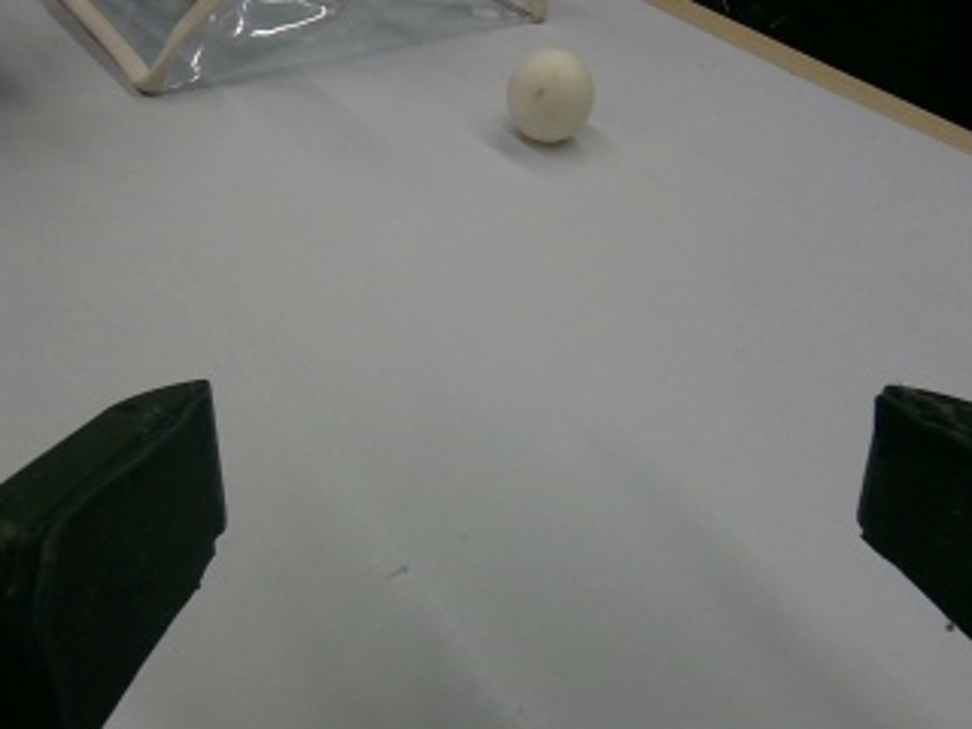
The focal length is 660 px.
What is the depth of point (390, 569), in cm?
16.1
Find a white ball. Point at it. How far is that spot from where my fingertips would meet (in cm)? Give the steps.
Where the fingertips would meet: pixel (536, 402), depth ≈ 11.2 cm
White ball: pixel (551, 83), depth ≈ 28.3 cm
Ahead = object depth - fingertip depth = 28.3 - 11.2 = 17.1 cm
Right of the fingertips ≈ 2.0 cm
Down from the fingertips ≈ -12.7 cm
Distance = sqrt(ahead^2 + right^2 + down^2) = sqrt(17.1^2 + 2.0^2 + (-12.7)^2) = 21.4 cm
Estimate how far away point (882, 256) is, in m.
0.28
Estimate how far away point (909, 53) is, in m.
1.35
